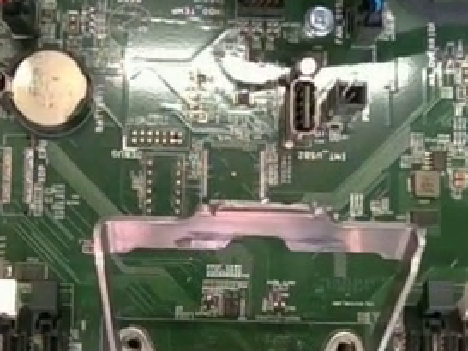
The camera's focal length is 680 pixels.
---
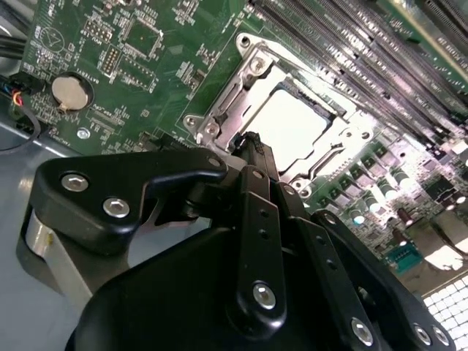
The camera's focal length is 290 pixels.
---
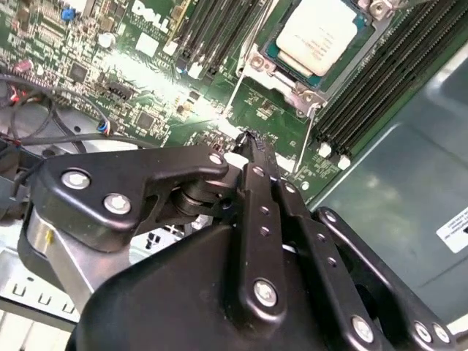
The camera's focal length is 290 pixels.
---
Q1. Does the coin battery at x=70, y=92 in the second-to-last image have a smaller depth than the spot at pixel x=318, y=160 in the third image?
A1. yes

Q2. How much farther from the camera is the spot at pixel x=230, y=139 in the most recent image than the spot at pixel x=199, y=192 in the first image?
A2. 6.0 cm

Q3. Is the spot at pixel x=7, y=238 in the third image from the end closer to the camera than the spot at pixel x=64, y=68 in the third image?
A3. yes

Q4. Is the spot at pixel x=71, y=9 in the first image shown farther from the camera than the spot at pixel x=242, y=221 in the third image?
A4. yes

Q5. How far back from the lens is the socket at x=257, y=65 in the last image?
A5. about 20.4 cm

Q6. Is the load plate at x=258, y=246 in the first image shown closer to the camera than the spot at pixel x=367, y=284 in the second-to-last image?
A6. no

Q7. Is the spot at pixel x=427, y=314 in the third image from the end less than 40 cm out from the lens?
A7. yes

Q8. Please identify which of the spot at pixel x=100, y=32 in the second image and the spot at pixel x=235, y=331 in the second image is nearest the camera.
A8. the spot at pixel x=235, y=331 in the second image

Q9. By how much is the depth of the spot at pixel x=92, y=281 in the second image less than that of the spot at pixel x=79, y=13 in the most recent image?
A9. 12.8 cm

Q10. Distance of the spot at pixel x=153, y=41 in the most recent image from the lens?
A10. about 20.3 cm

